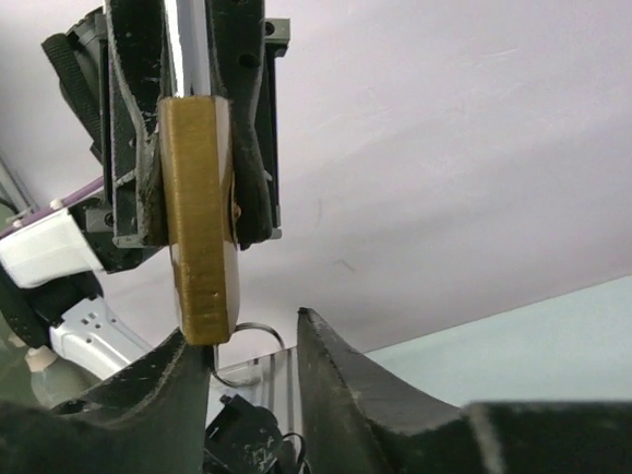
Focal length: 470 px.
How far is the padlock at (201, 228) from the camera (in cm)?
9.3
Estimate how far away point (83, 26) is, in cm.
24.4
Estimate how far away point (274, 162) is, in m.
0.190
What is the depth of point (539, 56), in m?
0.585
